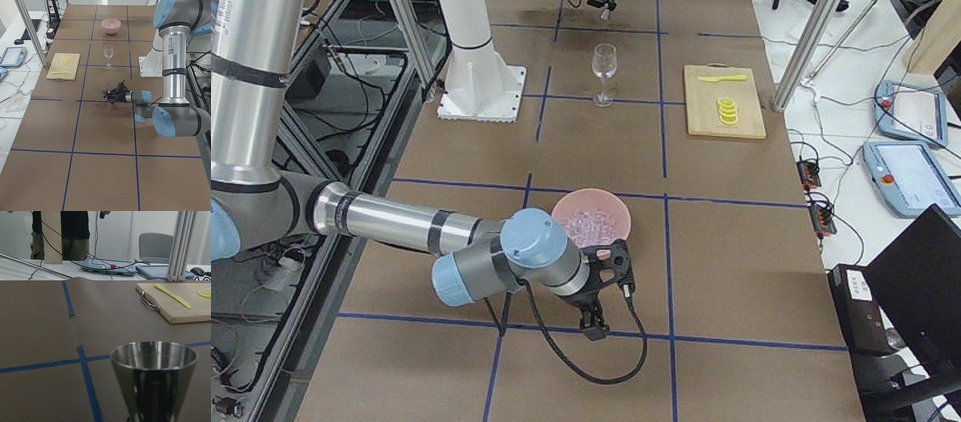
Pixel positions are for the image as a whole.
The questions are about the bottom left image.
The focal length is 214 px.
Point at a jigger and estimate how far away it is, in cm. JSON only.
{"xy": [153, 381], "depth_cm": 16.2}
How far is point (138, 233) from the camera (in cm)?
264.2
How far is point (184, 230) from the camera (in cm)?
71.2
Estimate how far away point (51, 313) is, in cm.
46.7
